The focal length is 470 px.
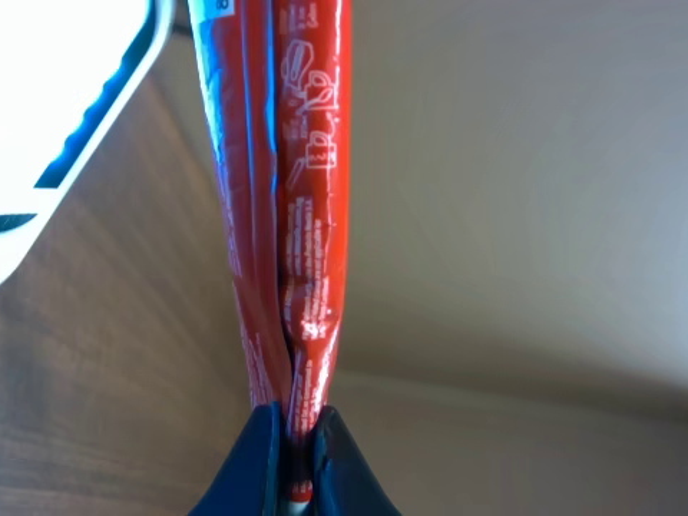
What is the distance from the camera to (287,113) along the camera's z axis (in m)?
0.074

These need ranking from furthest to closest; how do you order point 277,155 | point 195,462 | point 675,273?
1. point 195,462
2. point 675,273
3. point 277,155

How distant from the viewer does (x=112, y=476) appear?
0.285 m

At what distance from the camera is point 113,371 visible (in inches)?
10.88

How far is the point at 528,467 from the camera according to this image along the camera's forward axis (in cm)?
78.7

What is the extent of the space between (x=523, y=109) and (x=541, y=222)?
0.117 m

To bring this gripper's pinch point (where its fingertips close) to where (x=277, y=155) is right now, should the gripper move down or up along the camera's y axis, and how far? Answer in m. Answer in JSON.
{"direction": "up", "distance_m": 0.051}

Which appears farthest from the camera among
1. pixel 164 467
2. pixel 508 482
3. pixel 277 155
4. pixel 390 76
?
pixel 508 482

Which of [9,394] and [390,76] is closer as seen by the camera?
[9,394]

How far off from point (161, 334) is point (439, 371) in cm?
52.5

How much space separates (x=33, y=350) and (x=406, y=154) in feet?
0.797

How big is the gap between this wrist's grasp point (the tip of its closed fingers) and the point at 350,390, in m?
0.777

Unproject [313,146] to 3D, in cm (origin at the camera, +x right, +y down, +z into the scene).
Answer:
(-0.5, -1.8, 7.5)

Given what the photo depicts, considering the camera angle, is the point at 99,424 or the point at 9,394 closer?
the point at 9,394

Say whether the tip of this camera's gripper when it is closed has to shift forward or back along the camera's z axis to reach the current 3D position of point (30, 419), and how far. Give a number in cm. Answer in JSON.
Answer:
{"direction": "forward", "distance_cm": 11.8}

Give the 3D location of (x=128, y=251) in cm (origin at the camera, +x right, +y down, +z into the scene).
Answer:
(-13.5, -0.4, 28.0)

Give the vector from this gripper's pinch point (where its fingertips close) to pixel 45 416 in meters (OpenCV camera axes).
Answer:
(-0.142, 0.046, 0.126)

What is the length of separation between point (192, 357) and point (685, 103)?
1.212 feet

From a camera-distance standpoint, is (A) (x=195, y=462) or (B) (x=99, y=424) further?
(A) (x=195, y=462)

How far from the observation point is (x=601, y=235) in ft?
1.176

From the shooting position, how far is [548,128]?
0.895ft

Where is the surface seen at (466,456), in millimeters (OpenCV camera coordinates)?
(203, 332, 798)

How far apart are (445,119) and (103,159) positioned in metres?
0.197

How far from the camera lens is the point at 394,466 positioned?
793 mm

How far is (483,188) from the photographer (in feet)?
1.079

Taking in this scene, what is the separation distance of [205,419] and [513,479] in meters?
0.574

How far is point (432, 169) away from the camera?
32.0cm
